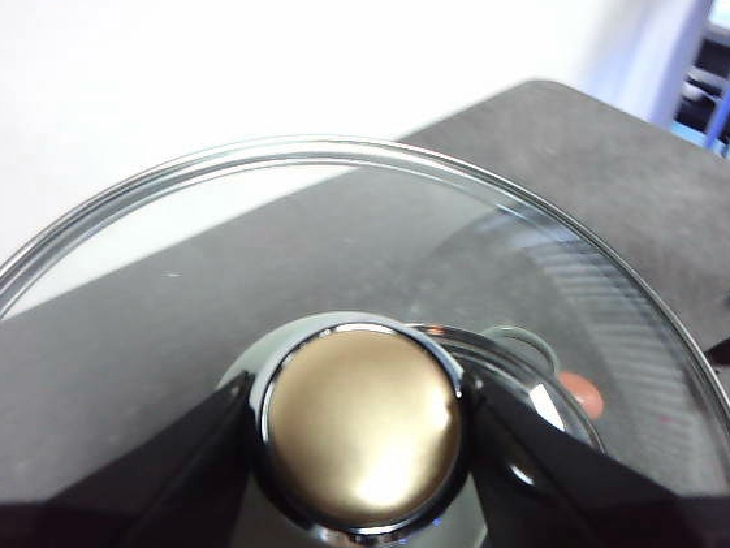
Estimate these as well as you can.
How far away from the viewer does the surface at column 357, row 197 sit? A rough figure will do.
824 mm
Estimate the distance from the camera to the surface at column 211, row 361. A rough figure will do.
625 mm
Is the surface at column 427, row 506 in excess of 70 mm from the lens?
yes
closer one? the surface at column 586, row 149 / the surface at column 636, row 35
the surface at column 586, row 149
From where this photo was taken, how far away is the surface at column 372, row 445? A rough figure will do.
109 mm
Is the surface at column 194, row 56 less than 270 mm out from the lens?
no
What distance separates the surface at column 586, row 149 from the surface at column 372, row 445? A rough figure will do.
882 mm
